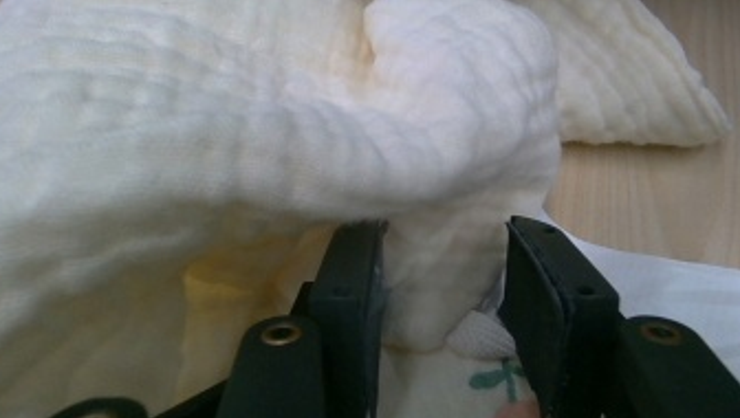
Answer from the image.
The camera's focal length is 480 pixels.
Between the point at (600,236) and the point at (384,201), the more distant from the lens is the point at (600,236).
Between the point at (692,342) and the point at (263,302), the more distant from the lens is the point at (263,302).
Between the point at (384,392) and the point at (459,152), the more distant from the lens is the point at (384,392).
